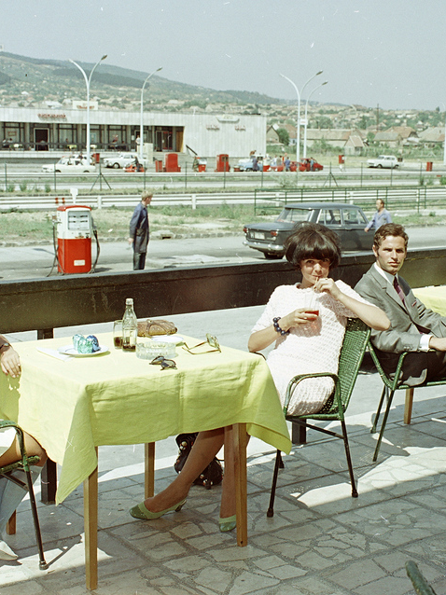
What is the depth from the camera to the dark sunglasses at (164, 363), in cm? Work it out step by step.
Edge pixels: (151, 359), (176, 368)
Real size across the view ≈ 12.7 cm
Size in the image = sqrt((176 - 151)^2 + (368 - 359)^2) = 27 px
Focal length ≈ 880 px
Depth = focal length * real size / size in the image = 880 * 12.7 / 27 = 413.9 cm
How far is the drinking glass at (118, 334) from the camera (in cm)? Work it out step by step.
Edge pixels: (117, 320), (117, 348)
Real size across the view ≈ 15.2 cm
Size in the image = 348 - 320 = 28 px
Depth = focal length * real size / size in the image = 880 * 15.2 / 28 = 477.7 cm
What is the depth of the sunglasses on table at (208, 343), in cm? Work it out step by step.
Edge pixels: (181, 346), (218, 342)
Real size across the view ≈ 19.4 cm
Size in the image = sqrt((218 - 181)^2 + (346 - 342)^2) = 37 px
Depth = focal length * real size / size in the image = 880 * 19.4 / 37 = 461.4 cm
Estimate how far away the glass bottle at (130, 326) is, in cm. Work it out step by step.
Edge pixels: (129, 298), (129, 350)
Real size across the view ≈ 27.1 cm
Size in the image = 350 - 298 = 52 px
Depth = focal length * real size / size in the image = 880 * 27.1 / 52 = 458.6 cm
